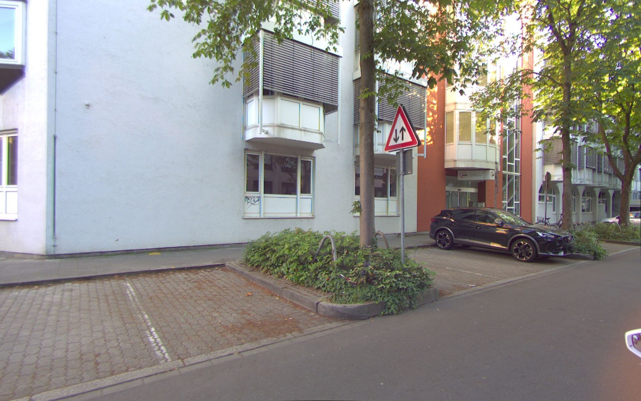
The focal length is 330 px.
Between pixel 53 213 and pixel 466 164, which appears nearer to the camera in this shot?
pixel 53 213

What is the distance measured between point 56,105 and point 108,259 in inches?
144

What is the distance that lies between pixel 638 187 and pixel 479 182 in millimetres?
39800

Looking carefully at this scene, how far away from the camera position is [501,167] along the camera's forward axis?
2519 cm

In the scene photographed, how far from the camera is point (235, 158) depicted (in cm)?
1028

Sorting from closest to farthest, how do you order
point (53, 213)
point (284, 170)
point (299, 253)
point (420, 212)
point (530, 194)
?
point (299, 253)
point (53, 213)
point (284, 170)
point (420, 212)
point (530, 194)

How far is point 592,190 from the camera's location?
32.1m

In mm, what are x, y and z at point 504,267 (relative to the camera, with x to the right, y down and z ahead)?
(4665, 1589, 8426)

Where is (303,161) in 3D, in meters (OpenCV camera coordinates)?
(-0.81, -1.69, 14.12)

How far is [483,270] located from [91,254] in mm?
9647

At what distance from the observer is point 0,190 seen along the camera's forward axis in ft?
27.1

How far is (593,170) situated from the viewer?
96.6 feet

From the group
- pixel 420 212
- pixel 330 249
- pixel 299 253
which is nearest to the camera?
pixel 330 249

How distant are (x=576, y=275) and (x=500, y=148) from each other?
1697 centimetres

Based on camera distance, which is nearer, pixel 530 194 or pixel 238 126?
pixel 238 126

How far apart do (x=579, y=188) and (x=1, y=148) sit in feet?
138

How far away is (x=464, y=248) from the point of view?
1180 cm

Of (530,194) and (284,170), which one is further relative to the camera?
(530,194)

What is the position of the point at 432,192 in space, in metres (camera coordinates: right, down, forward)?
(5.58, -0.53, 16.80)

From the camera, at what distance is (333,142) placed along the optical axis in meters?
12.6

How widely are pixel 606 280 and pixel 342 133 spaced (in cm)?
889

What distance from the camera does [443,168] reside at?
17.4m

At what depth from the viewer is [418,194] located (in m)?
16.2
